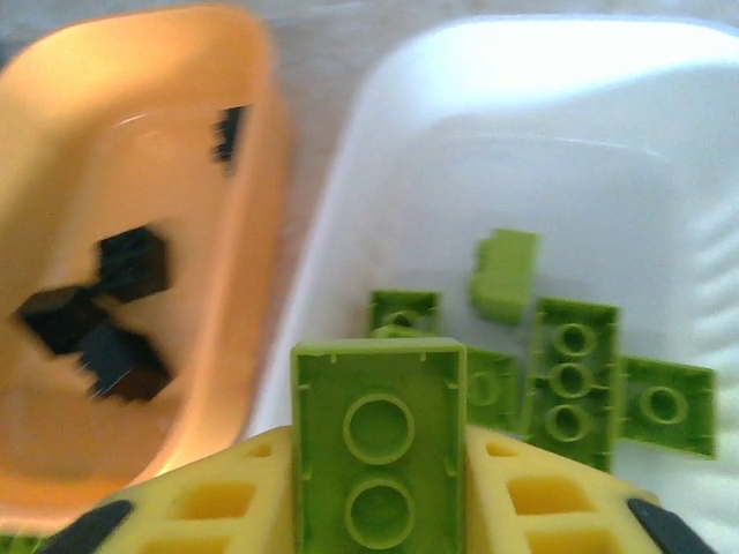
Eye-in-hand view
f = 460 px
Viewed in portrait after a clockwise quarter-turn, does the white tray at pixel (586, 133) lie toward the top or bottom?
bottom
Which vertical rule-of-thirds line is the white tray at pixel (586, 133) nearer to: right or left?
right
